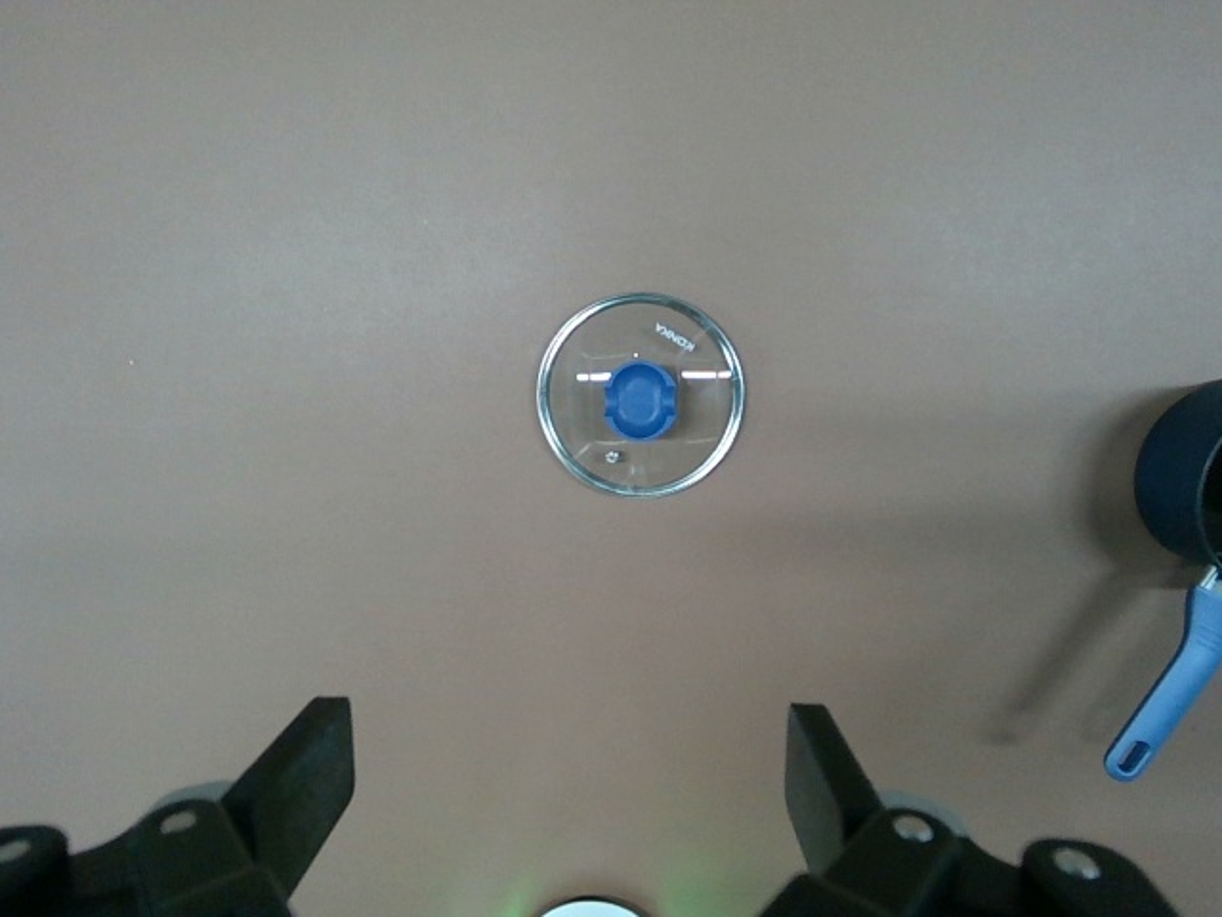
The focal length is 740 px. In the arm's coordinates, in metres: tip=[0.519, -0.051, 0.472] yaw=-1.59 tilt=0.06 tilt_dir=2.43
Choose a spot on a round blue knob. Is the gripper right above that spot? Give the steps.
Round blue knob: pixel (642, 405)
Going straight down, the gripper lands at: (628, 463)
Error right in the image ≈ 0.013 m
Error up in the image ≈ 0.052 m
Image right, in the arm's axes = (cos(yaw), sin(yaw)) = (cos(-1.59), sin(-1.59)) = (-0.019, -1.000)
Image up, in the arm's axes = (-sin(yaw), cos(yaw)) = (1.000, -0.019)
Move = error right × image right + error up × image up = 0.013 × (-0.019, -1.000) + 0.052 × (1.000, -0.019) = (0.052, -0.014) m
Goal = tip + move = (0.519, -0.051) + (0.052, -0.014) = (0.571, -0.065) m
Distance to move = √(0.052² + (-0.014)²) = 0.054 m
Lined up (within 0.02 m)? 0.054 ≥ 0.02, so no
